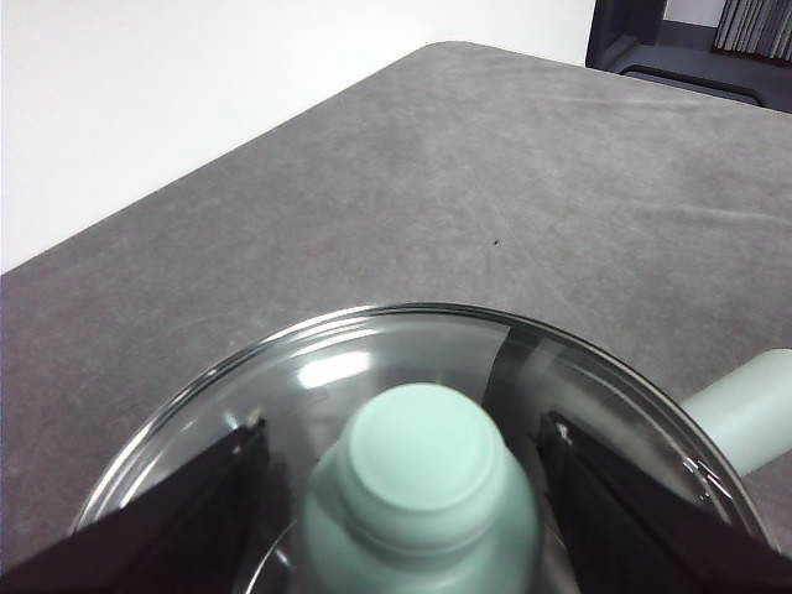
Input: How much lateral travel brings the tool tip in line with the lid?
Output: Left 3.2 cm
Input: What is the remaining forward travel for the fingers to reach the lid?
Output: 4.9 cm
